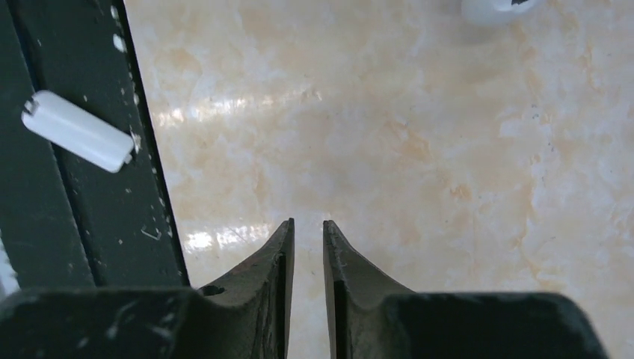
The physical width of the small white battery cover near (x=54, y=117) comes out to 2.7cm.
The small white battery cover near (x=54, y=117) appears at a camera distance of 20.1cm.
